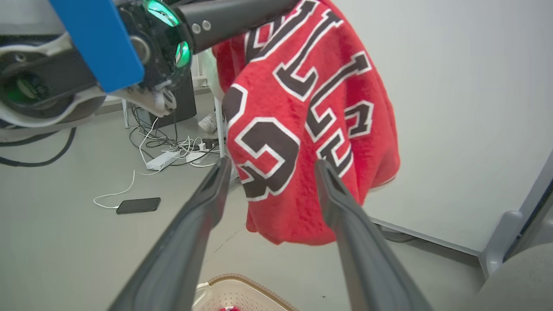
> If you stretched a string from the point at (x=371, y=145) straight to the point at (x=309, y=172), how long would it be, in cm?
4.3
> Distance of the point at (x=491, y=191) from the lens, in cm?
53.7
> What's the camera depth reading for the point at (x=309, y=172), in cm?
13.6
